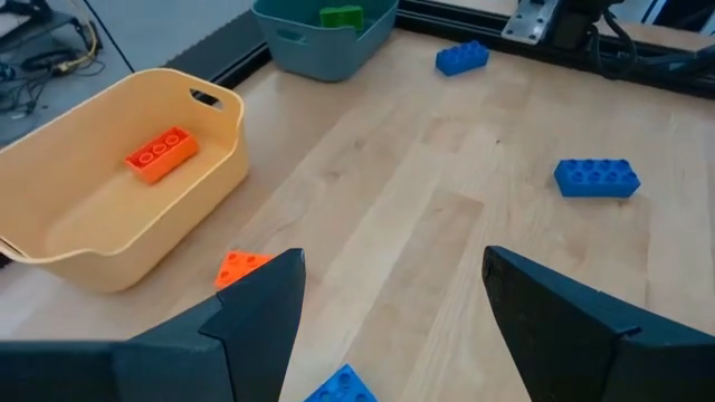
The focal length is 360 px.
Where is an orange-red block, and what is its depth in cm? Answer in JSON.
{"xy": [160, 155], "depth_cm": 36.5}
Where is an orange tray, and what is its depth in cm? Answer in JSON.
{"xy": [67, 241], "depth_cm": 32.6}
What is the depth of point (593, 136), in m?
0.397
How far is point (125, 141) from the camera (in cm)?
36.7
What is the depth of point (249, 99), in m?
0.458
